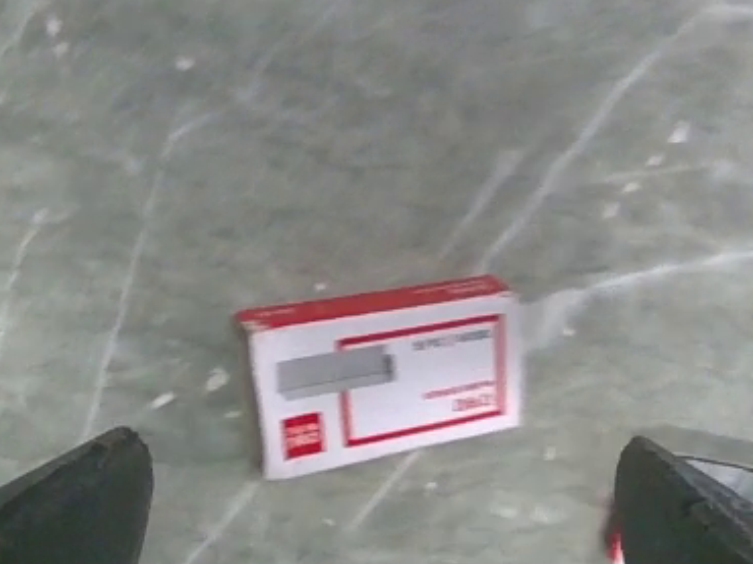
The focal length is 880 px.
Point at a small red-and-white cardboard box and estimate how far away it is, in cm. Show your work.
Position in the image: (389, 367)
Endpoints: (254, 396), (519, 349)
Span in the image = √((519 − 254)² + (396 − 349)²) = 269 px
Physical span ≈ 6.7 cm
Depth = focal length × physical span / span in the image = 880 × 6.7 / 269 = 21.9 cm
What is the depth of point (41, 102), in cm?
18.0
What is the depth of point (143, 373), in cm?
20.2
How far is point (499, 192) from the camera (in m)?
0.229
